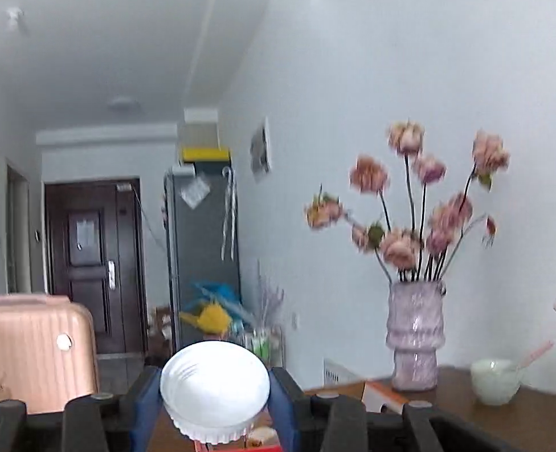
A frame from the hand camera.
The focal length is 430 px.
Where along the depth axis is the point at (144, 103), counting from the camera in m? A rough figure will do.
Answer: ~3.9m
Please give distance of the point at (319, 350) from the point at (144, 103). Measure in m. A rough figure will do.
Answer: ~3.1m
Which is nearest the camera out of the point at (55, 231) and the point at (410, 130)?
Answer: the point at (410, 130)
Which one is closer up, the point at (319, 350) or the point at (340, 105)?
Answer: the point at (340, 105)
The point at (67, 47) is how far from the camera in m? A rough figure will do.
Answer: ~2.6m
